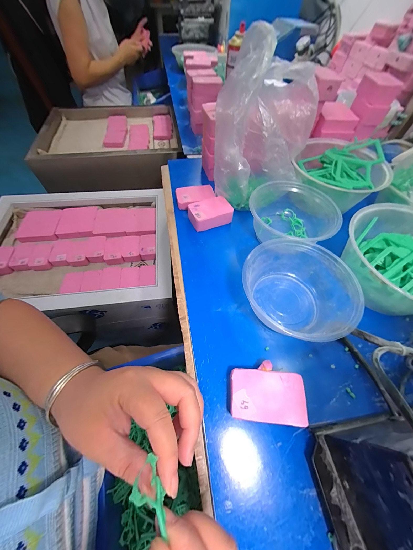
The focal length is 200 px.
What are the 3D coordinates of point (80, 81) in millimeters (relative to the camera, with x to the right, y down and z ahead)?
(-600, -928, 949)

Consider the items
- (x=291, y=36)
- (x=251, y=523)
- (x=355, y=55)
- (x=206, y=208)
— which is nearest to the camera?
(x=251, y=523)

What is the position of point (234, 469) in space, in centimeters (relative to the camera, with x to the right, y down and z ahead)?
(2.6, 18.6, 19.0)

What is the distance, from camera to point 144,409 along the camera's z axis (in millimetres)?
140

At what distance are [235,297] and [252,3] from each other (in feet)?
3.46

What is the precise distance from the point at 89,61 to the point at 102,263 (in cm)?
87.5

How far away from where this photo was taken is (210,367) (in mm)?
236

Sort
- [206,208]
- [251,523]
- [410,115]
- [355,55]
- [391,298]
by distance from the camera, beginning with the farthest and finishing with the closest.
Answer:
[355,55] → [410,115] → [206,208] → [391,298] → [251,523]

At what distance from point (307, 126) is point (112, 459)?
0.45 metres

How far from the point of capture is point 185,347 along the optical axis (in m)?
0.25

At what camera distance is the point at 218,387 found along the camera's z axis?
0.22m

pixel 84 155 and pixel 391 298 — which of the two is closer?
pixel 391 298

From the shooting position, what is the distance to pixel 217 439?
200 mm

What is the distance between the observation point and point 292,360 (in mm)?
245

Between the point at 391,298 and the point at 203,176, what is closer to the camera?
the point at 391,298

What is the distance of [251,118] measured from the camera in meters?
0.28

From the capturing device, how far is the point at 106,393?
150 mm

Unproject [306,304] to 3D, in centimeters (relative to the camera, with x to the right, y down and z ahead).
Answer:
(14.0, 4.2, 27.8)

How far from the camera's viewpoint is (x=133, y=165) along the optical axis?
27.39 inches

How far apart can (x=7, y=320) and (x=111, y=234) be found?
384 millimetres

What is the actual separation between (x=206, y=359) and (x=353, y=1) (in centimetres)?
121.7

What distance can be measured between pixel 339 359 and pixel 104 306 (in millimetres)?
440

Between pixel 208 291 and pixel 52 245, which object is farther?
pixel 52 245
